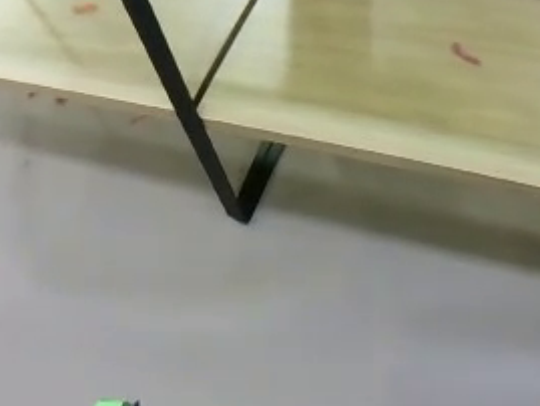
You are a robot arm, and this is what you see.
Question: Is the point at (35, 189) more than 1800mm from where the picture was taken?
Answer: No

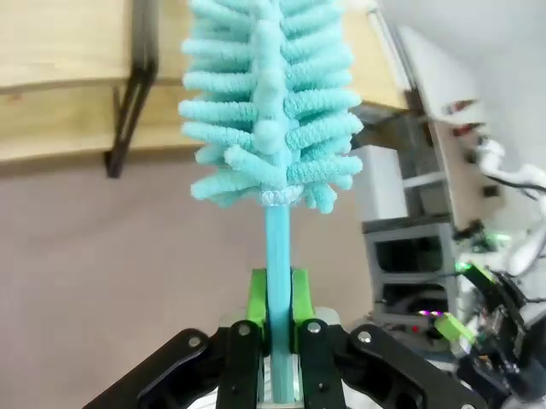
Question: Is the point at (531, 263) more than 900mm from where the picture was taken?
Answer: Yes

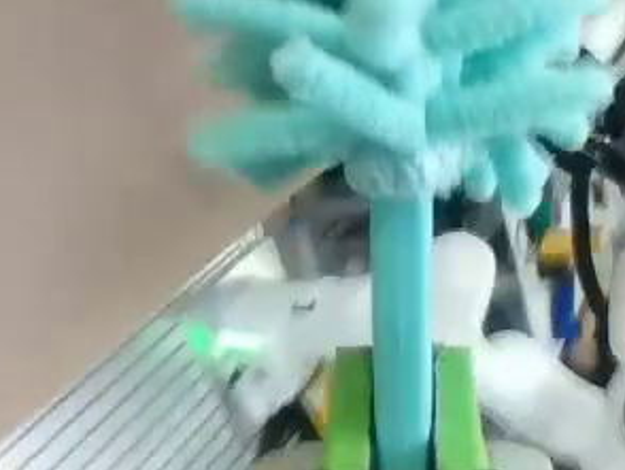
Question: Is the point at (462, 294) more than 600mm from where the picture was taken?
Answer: Yes

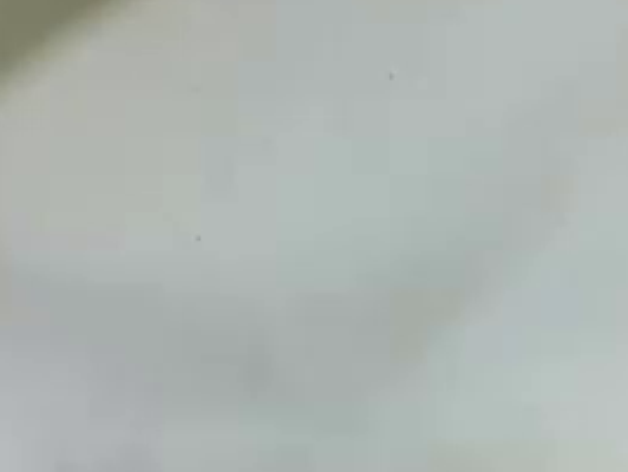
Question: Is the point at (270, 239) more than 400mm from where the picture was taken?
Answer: No

